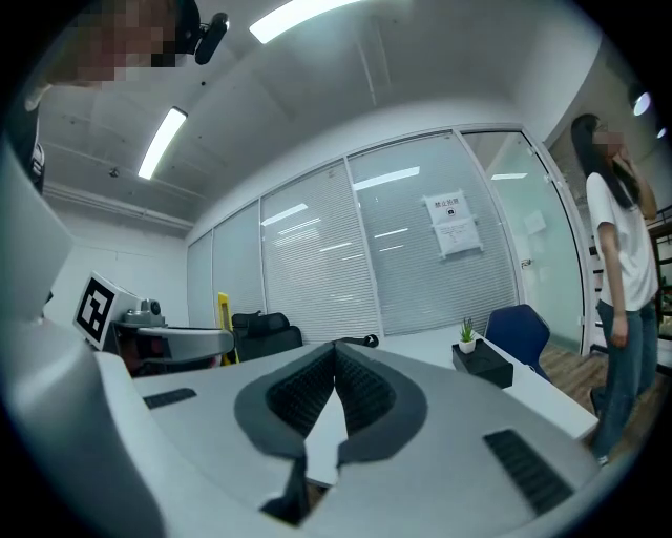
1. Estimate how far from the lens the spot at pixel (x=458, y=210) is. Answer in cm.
95.0 centimetres
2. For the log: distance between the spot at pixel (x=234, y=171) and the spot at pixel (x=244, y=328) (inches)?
90.8 inches
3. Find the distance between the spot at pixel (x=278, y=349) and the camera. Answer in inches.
44.9 inches
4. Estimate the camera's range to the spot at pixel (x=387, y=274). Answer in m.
1.120 metres
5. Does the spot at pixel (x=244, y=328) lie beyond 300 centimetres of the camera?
Nope
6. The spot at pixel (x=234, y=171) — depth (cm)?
200.9 centimetres
